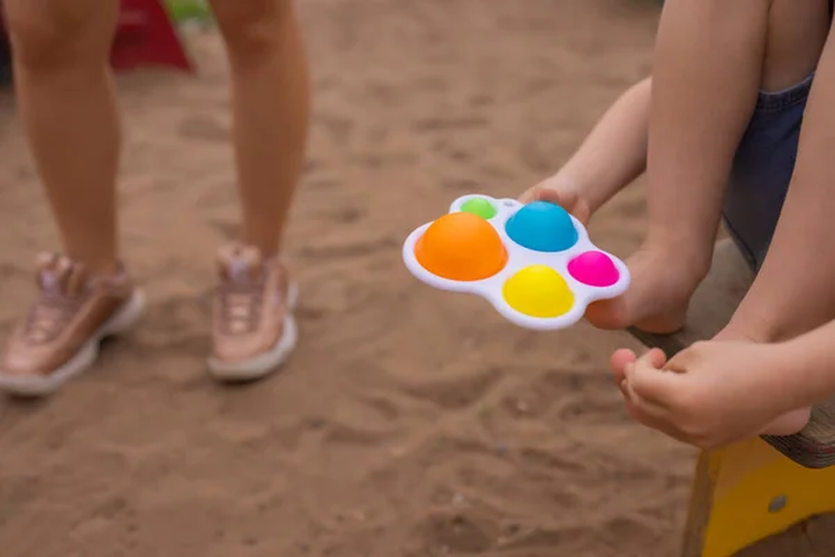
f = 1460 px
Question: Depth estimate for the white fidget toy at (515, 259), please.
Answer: I'd say 92 centimeters.

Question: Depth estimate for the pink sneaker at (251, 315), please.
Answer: I'd say 136 centimeters.

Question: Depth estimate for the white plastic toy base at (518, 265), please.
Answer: I'd say 91 centimeters.

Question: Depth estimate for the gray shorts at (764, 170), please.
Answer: I'd say 97 centimeters.

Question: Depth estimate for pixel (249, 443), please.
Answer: I'd say 127 centimeters.

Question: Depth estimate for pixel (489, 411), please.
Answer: I'd say 130 centimeters.

